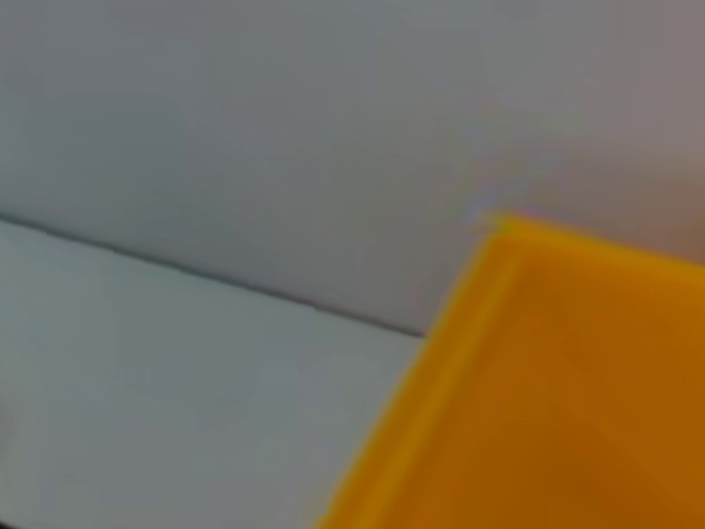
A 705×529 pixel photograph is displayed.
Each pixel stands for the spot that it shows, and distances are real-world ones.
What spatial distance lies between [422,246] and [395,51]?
0.286 feet

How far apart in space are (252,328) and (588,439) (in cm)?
15.9

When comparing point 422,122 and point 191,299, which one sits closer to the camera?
point 422,122

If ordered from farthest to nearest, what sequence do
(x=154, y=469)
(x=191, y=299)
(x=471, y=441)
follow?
1. (x=191, y=299)
2. (x=154, y=469)
3. (x=471, y=441)

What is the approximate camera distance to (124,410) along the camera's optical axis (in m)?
0.488

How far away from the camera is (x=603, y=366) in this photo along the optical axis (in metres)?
0.379

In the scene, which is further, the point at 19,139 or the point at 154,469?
the point at 19,139

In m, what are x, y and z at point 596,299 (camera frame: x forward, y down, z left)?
(0.361, 0.010, -0.069)

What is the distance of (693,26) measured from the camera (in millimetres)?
359

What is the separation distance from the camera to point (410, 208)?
46.0cm

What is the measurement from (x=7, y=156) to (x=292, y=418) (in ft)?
0.586

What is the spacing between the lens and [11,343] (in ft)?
1.708

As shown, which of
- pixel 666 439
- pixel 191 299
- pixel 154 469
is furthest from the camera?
pixel 191 299

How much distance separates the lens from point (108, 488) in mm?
462

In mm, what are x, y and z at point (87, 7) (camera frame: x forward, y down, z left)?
(459, -94, 97)

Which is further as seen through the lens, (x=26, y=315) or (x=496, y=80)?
(x=26, y=315)

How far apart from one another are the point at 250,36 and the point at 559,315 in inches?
5.86

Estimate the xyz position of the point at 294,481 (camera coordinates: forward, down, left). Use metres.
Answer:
(0.455, 0.077, 0.021)

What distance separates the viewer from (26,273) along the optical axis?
549 mm

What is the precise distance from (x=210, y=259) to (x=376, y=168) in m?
0.108

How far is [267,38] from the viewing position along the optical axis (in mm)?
432

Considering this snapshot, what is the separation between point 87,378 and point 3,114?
0.118 m

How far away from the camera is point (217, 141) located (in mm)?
480
